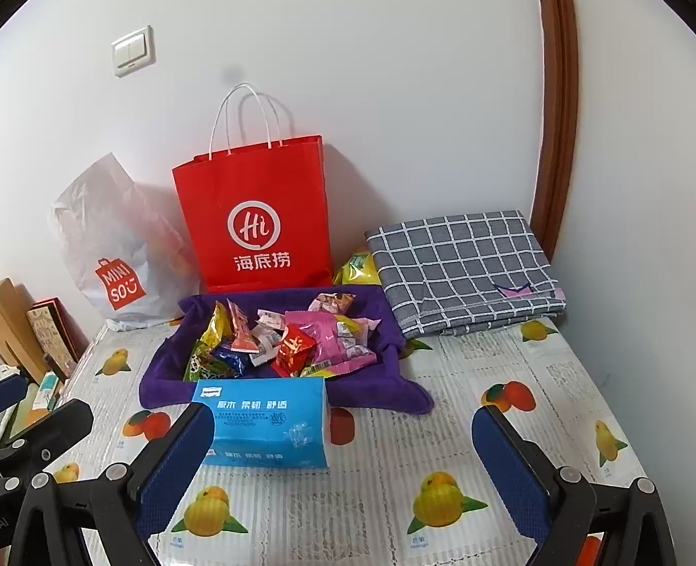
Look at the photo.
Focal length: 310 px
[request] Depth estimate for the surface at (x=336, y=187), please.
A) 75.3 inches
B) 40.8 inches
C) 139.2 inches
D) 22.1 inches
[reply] D)
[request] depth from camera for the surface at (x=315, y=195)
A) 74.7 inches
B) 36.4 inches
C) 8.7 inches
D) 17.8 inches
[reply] D)
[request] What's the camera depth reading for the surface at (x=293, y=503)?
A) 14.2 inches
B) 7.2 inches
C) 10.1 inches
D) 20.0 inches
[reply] C)
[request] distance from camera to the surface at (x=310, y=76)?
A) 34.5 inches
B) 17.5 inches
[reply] B)
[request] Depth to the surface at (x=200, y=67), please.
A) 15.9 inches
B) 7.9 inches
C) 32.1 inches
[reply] A)
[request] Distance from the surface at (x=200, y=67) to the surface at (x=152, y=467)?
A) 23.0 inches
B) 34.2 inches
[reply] A)
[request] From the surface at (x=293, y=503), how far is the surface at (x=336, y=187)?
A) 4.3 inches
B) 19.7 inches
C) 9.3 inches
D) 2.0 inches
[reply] B)
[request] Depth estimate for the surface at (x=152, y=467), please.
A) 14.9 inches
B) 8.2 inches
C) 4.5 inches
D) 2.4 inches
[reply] D)
